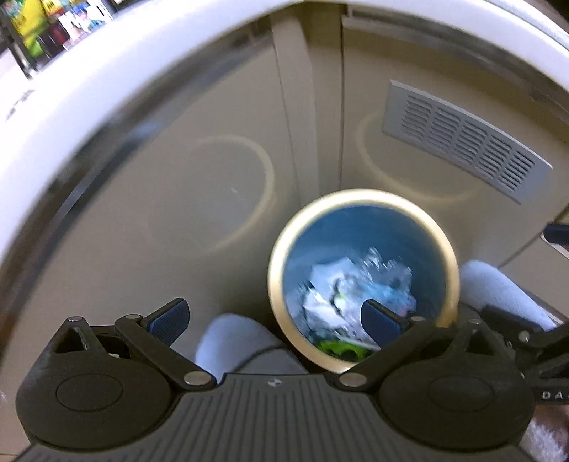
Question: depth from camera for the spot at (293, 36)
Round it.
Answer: 24 cm

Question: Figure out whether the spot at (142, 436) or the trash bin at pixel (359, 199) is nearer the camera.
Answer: The spot at (142, 436)

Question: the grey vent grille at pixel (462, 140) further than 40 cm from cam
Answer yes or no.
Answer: No

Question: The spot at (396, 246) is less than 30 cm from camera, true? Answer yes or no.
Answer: No

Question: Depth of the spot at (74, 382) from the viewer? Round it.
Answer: 5 cm

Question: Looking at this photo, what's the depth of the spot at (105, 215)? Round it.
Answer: 17 cm

